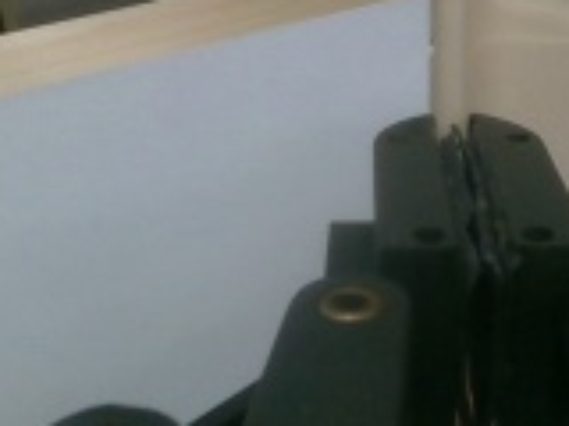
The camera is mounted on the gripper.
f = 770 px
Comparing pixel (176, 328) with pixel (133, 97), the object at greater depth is pixel (133, 97).
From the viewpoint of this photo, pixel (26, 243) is 303 millimetres away.
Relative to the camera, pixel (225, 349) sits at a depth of 265 millimetres.
